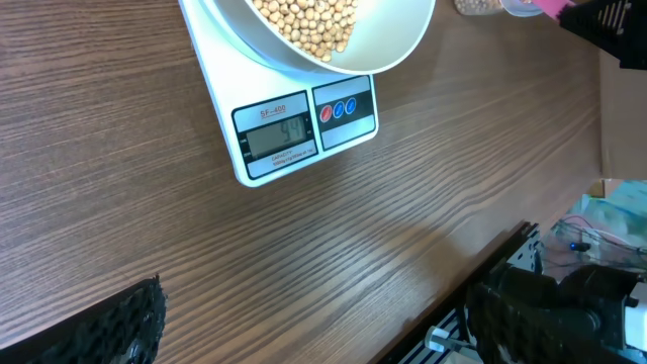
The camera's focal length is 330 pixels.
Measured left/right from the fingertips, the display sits 33 mm to the left.
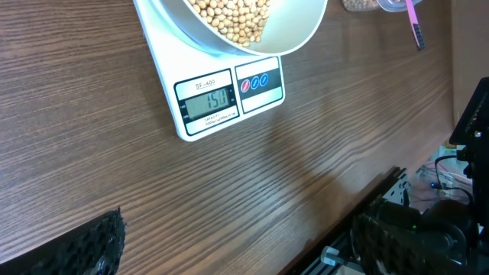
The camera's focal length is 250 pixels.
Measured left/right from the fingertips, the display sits 33 mm to the left.
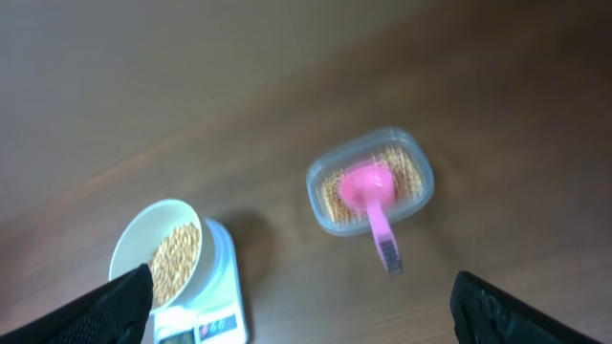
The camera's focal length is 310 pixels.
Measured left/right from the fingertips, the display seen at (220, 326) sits 121 mm to the left.
